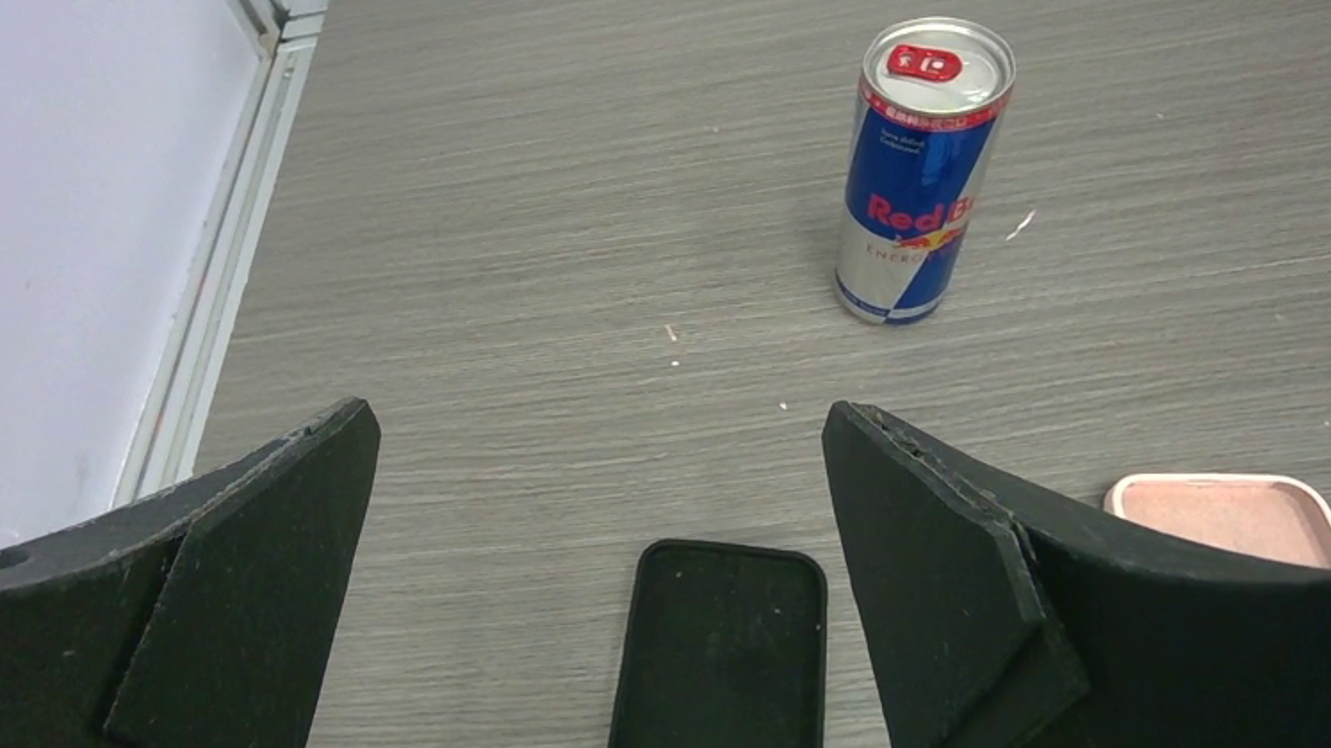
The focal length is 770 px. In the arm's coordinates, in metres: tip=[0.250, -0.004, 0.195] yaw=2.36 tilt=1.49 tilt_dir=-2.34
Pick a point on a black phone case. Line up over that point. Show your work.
Black phone case: pixel (726, 643)
Going straight down, the gripper lands at: (688, 639)
Gap right in the image ≈ 0.015 m
Gap up in the image ≈ -0.002 m
Image right, in the arm's axes = (cos(yaw), sin(yaw)) = (cos(2.36), sin(2.36)) = (-0.710, 0.704)
Image up, in the arm's axes = (-sin(yaw), cos(yaw)) = (-0.704, -0.710)
Move = gap right · image right + gap up · image up = 0.015 · (-0.710, 0.704) + (-0.002) · (-0.704, -0.710) = (-0.009, 0.012) m
Goal = tip + move = (0.250, -0.004) + (-0.009, 0.012) = (0.241, 0.008) m
Distance to move = √((-0.009)² + 0.012²) = 0.015 m
Lined up before moving (within 0.02 m)? 0.015 < 0.02, so yes
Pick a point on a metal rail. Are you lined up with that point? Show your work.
Metal rail: pixel (218, 275)
Going straight down, the gripper lands at: (688, 639)
Gap right in the image ≈ -0.278 m
Gap up in the image ≈ 0.226 m
Image right, in the arm's axes = (cos(yaw), sin(yaw)) = (cos(2.36), sin(2.36)) = (-0.710, 0.704)
Image up, in the arm's axes = (-sin(yaw), cos(yaw)) = (-0.704, -0.710)
Move = gap right · image right + gap up · image up = -0.278 · (-0.710, 0.704) + 0.226 · (-0.704, -0.710) = (0.038, -0.356) m
Goal = tip + move = (0.250, -0.004) + (0.038, -0.356) = (0.288, -0.360) m
Distance to move = √(0.038² + (-0.356)²) = 0.358 m
Lined up (within 0.02 m)? 0.358 ≥ 0.02, so no
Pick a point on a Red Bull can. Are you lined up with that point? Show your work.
Red Bull can: pixel (922, 168)
Going straight down, the gripper lands at: (688, 639)
Gap right in the image ≈ 0.102 m
Gap up in the image ≈ 0.135 m
Image right, in the arm's axes = (cos(yaw), sin(yaw)) = (cos(2.36), sin(2.36)) = (-0.710, 0.704)
Image up, in the arm's axes = (-sin(yaw), cos(yaw)) = (-0.704, -0.710)
Move = gap right · image right + gap up · image up = 0.102 · (-0.710, 0.704) + 0.135 · (-0.704, -0.710) = (-0.167, -0.024) m
Goal = tip + move = (0.250, -0.004) + (-0.167, -0.024) = (0.083, -0.028) m
Distance to move = √((-0.167)² + (-0.024)²) = 0.169 m
Lined up (within 0.02 m)? 0.169 ≥ 0.02, so no
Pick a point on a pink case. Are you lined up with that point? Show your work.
Pink case: pixel (1233, 508)
Going straight down, the gripper lands at: (688, 639)
Gap right in the image ≈ 0.216 m
Gap up in the image ≈ 0.039 m
Image right, in the arm's axes = (cos(yaw), sin(yaw)) = (cos(2.36), sin(2.36)) = (-0.710, 0.704)
Image up, in the arm's axes = (-sin(yaw), cos(yaw)) = (-0.704, -0.710)
Move = gap right · image right + gap up · image up = 0.216 · (-0.710, 0.704) + 0.039 · (-0.704, -0.710) = (-0.181, 0.124) m
Goal = tip + move = (0.250, -0.004) + (-0.181, 0.124) = (0.069, 0.120) m
Distance to move = √((-0.181)² + 0.124²) = 0.219 m
Lined up (within 0.02 m)? 0.219 ≥ 0.02, so no
